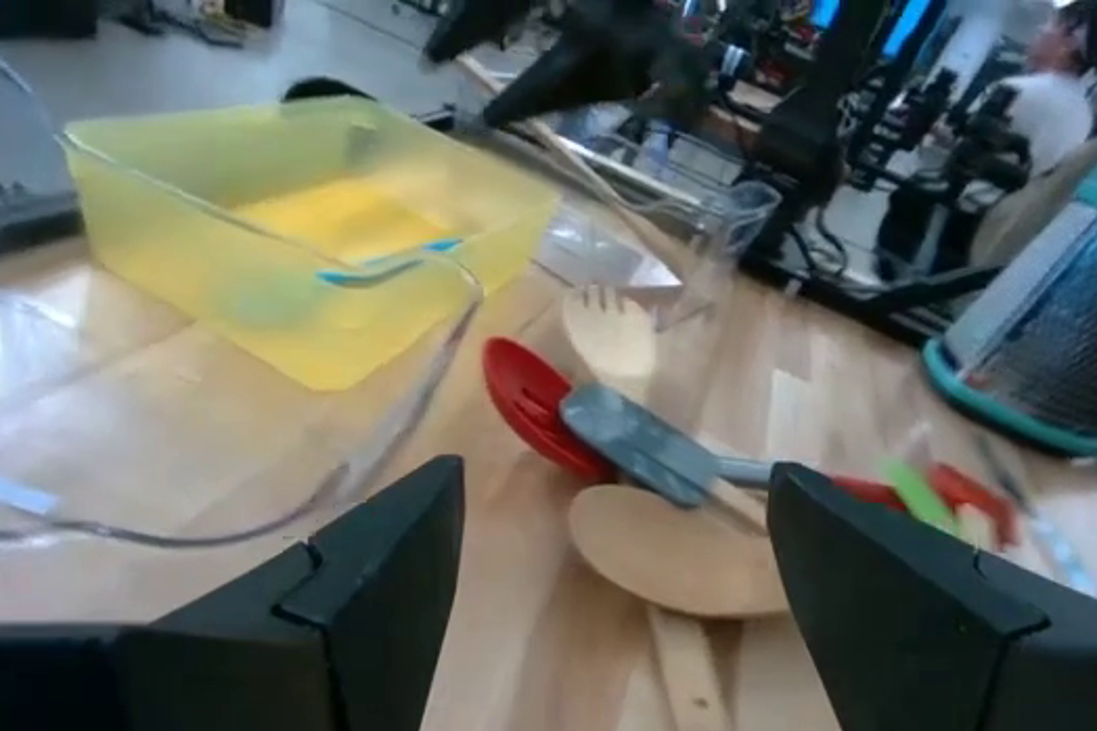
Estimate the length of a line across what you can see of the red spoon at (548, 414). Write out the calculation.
Real size ~ 9.0 cm
Edge pixels: (484, 350), (613, 479)
Size in the image = sqrt((613 - 484)**2 + (479 - 350)**2) = 182 px
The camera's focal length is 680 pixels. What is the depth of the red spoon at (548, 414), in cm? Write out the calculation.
Distance from the camera = focal length * real size / size in the image = 680 * 9.0 / 182 = 33.6 cm
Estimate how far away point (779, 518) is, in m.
0.10
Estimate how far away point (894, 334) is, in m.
0.71
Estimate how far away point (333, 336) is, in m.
0.33
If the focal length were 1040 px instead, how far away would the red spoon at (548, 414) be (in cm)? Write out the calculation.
Distance from the camera = focal length * real size / size in the image = 1040 * 9.0 / 182 = 51.4 cm
